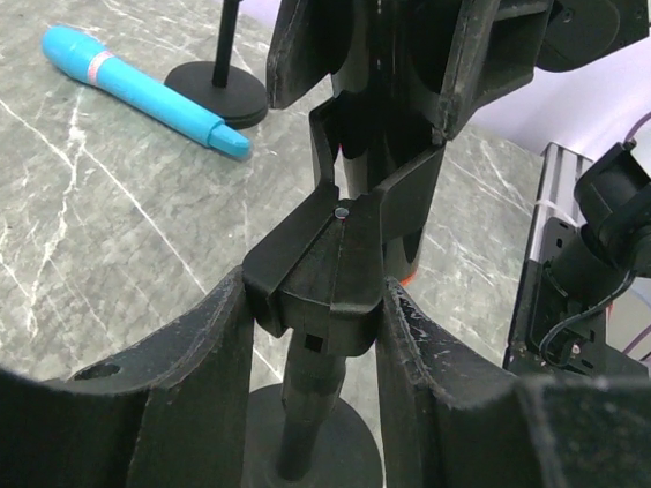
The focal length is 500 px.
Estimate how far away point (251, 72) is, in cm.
62.3
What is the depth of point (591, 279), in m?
0.445
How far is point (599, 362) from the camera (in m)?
0.429
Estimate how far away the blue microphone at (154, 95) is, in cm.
50.9
